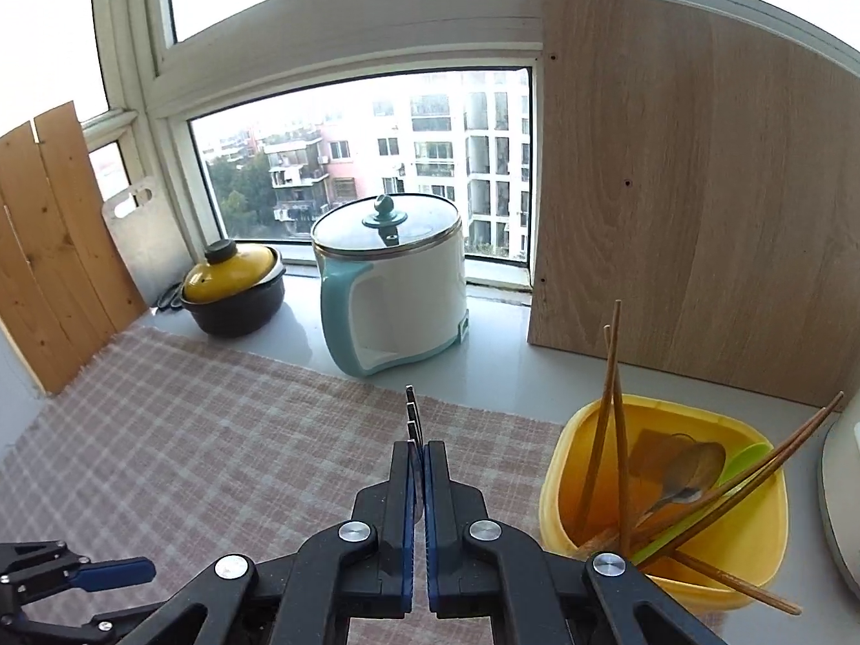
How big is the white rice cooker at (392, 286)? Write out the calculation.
Actual size ~ 18.5 cm
Opposite edges: (382, 195), (402, 363)
Apparent size = sqrt((402 - 382)**2 + (363 - 195)**2) = 169 px
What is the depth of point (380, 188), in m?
0.58
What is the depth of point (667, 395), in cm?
38.3
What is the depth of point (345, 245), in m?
0.38
